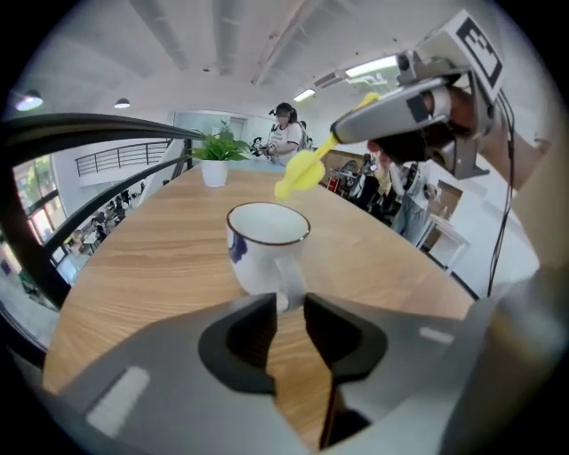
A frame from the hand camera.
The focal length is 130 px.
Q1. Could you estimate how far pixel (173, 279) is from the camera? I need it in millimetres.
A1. About 141 mm.

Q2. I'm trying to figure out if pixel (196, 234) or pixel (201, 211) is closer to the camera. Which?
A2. Pixel (196, 234).

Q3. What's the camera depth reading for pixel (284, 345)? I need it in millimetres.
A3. About 114 mm.

